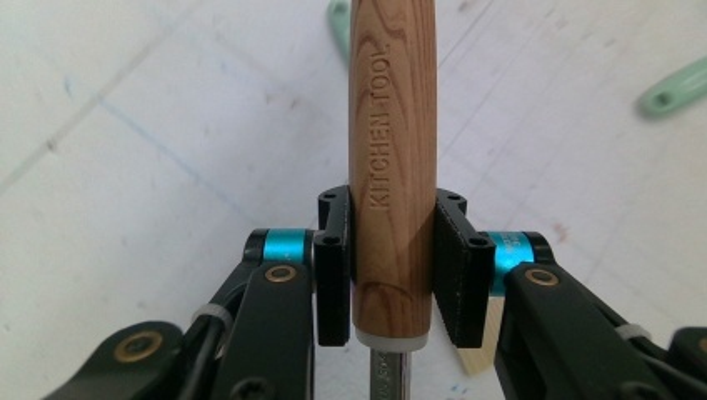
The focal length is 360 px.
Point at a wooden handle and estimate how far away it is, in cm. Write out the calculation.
Pixel: (394, 54)
Opposite edges: (350, 175), (434, 175)
Size in pixels = 434 - 350 = 84 px
True size ~ 2.2 cm
Depth = focal length * true size / size in pixels = 360 * 2.2 / 84 = 9.4 cm
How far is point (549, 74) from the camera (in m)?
0.203
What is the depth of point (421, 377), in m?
0.166
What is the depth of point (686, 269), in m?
0.184
